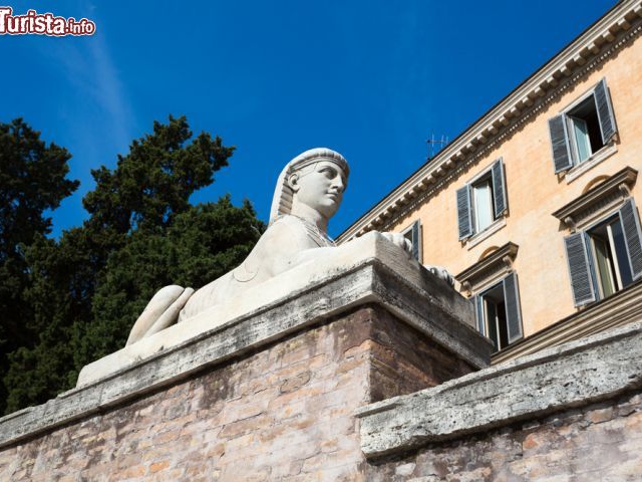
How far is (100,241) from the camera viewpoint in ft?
57.8

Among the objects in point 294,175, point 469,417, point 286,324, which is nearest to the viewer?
point 469,417

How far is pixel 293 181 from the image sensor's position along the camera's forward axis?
259 inches

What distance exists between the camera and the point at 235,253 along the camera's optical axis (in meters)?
14.9

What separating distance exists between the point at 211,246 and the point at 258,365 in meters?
10.6

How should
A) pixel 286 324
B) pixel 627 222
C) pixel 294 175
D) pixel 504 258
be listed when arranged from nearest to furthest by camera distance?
1. pixel 286 324
2. pixel 294 175
3. pixel 627 222
4. pixel 504 258

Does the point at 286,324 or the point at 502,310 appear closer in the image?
the point at 286,324

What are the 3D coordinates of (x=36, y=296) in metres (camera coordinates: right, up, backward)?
(-6.64, -1.30, -17.09)

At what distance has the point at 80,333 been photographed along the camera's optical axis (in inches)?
591

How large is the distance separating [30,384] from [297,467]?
1244cm

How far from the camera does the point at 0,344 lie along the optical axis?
17.5m

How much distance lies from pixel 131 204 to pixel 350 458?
15312 millimetres

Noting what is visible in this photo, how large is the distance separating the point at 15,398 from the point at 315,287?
1221 cm

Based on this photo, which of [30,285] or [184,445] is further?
[30,285]

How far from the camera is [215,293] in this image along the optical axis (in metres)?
6.33

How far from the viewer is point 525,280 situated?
15575 millimetres

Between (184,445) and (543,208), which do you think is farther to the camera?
(543,208)

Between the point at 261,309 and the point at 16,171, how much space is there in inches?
701

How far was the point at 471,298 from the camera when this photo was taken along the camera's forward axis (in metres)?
16.9

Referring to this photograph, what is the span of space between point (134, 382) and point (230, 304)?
1003 millimetres

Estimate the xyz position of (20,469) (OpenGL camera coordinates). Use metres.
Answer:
(-2.70, -2.05, -6.57)

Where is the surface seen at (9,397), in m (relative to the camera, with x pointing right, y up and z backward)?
(-6.56, -3.29, -15.40)

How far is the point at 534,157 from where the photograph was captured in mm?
17041
